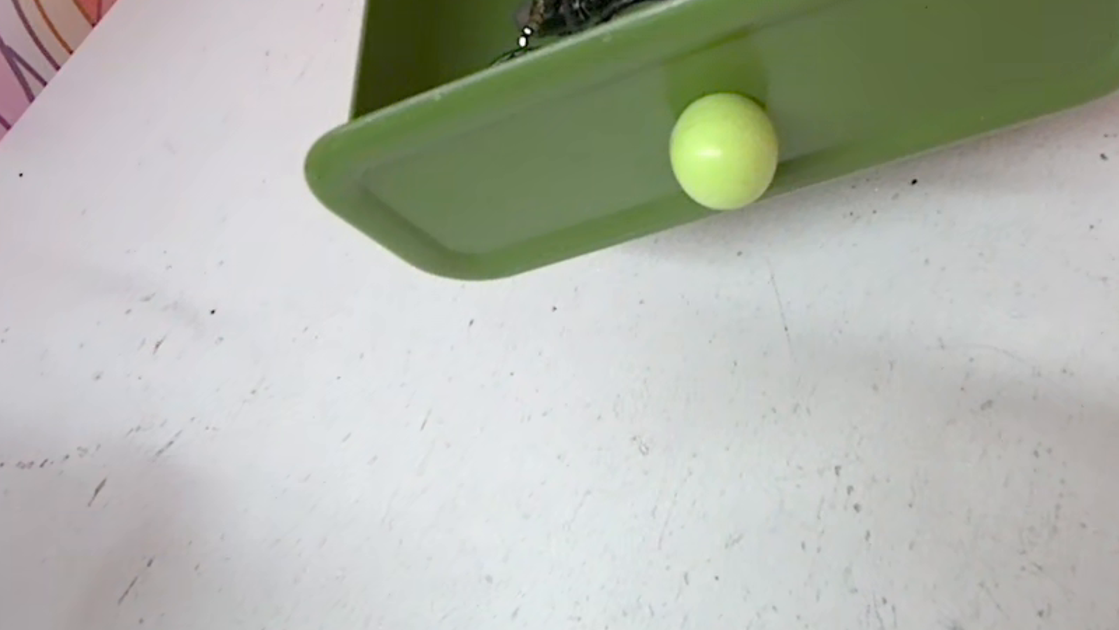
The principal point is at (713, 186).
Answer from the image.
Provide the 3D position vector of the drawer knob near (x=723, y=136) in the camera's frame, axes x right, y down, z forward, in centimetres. (0.9, -1.0, 20.8)
